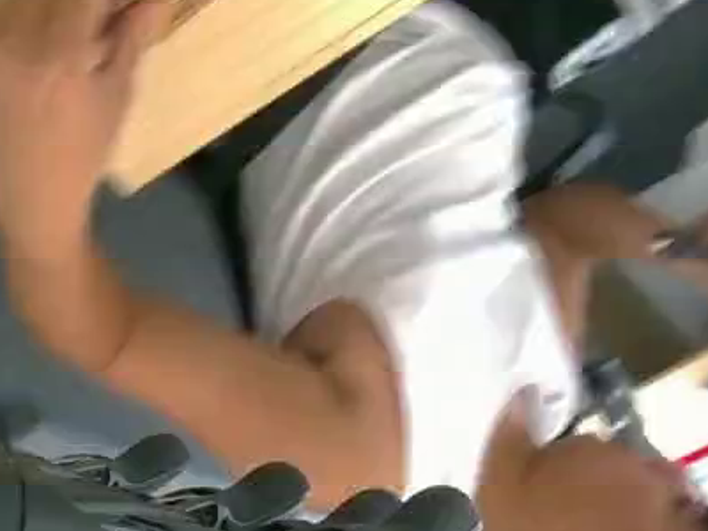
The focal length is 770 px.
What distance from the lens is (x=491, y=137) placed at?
2.675ft

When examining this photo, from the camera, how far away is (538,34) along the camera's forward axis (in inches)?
35.13

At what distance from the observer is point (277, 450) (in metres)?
0.62

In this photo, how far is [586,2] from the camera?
895mm

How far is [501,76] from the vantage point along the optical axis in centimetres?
82.1

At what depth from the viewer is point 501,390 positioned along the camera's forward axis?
0.78m

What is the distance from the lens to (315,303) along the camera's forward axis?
72.7 centimetres

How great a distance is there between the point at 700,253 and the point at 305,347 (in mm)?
434

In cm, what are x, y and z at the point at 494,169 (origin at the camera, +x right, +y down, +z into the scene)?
(14.1, -9.8, 81.9)

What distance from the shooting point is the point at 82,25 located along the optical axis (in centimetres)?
37.9

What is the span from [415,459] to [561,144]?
530 mm

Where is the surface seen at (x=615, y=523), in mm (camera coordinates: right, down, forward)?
(231, 231, 701)

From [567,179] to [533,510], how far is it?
0.50 m

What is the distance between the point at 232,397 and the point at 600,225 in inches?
23.31

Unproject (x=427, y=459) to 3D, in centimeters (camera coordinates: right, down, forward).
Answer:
(6.5, 17.8, 70.3)

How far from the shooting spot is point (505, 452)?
76.5cm
